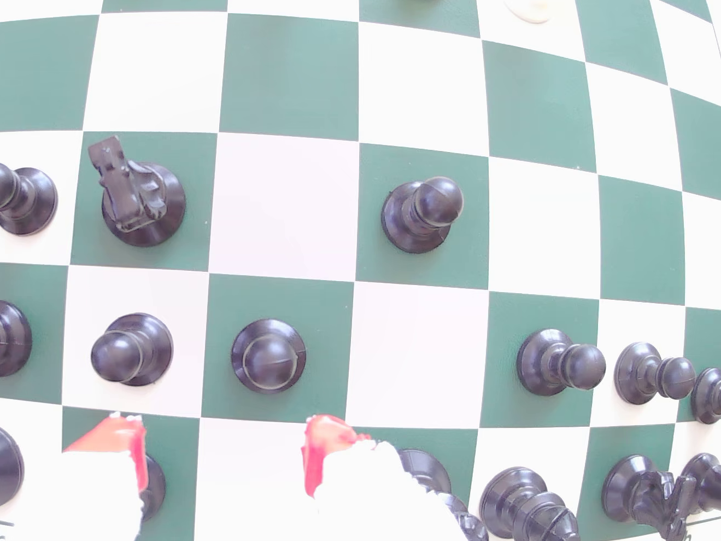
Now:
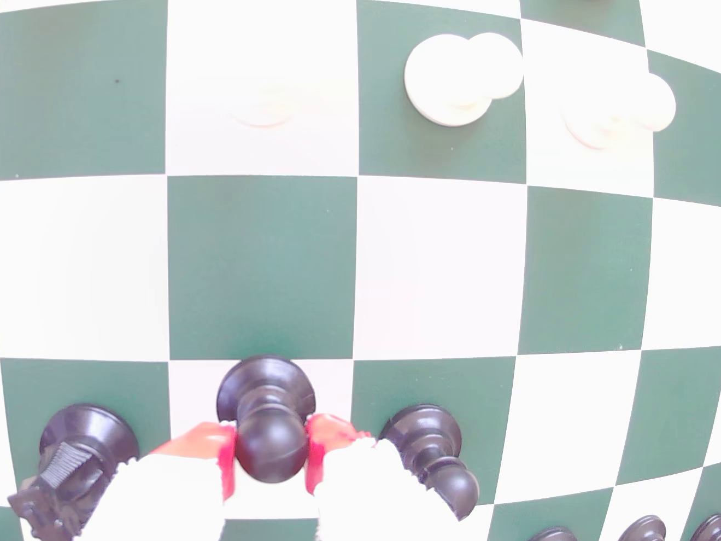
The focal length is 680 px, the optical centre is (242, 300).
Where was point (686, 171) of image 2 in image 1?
[621, 45]
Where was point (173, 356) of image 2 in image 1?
[221, 128]
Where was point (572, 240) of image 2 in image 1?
[529, 76]
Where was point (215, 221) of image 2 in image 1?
[260, 36]
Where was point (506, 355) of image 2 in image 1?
[484, 153]
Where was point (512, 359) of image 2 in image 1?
[490, 158]
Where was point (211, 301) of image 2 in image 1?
[254, 89]
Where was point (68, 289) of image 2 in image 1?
[145, 78]
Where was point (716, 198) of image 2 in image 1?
[652, 70]
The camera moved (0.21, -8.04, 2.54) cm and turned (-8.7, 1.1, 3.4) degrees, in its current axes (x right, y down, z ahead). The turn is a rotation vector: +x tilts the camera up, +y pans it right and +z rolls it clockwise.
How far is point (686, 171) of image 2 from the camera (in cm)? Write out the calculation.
In image 1: (621, 45)
Lens distortion: too large to triangulate
Depth by eye ≈ 12.8 cm
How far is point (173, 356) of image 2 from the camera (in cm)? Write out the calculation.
In image 1: (221, 128)
Lens distortion: small
Corrected for the turn = (221, 128) rotated by (8.7, -1.1, -3.4) degrees = (193, 15)
Parallax in y = 15 − 356 = -341 px
Pixels from centre = 15 − 300 = -285 px
Depth = (focal length × move down − pixels from centre × move ahead) / parallax = (680 × (-8.04) − (-285) × 2.54) / (-341) = (-5467.2 − (-723.9)) / (-341) = -4743.3 / (-341) = 13.9 cm
